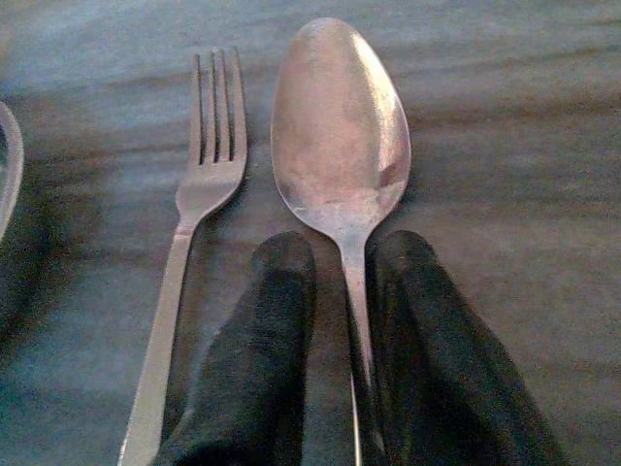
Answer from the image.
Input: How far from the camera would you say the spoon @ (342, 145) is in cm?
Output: Approximately 12.0 cm
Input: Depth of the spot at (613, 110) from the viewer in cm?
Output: Approximately 10.9 cm
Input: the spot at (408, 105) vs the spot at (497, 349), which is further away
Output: The spot at (408, 105)
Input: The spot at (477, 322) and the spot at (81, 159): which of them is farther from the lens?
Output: The spot at (81, 159)
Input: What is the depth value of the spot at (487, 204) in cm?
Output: Approximately 10.5 cm
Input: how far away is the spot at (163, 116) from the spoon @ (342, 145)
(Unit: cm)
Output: Approximately 7.8 cm
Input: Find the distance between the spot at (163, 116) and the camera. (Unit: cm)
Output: Approximately 15.4 cm
